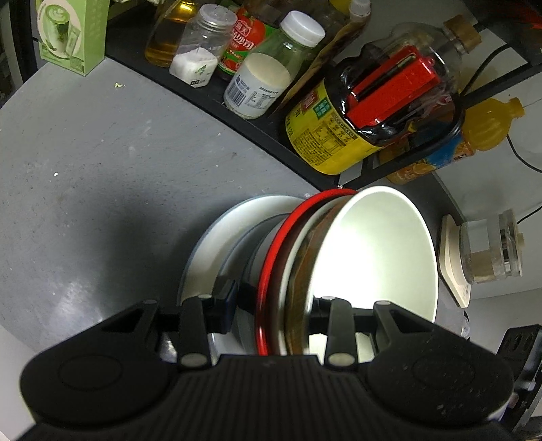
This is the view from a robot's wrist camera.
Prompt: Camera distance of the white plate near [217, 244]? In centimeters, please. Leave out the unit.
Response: 19.4

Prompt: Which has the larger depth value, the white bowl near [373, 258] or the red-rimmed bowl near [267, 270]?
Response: white bowl

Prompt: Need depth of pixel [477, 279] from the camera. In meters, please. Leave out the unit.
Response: 0.399

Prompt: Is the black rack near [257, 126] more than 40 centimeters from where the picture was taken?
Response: No.

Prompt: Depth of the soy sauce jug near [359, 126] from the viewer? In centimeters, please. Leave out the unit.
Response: 20.9

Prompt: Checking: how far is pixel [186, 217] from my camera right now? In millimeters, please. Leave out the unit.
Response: 221

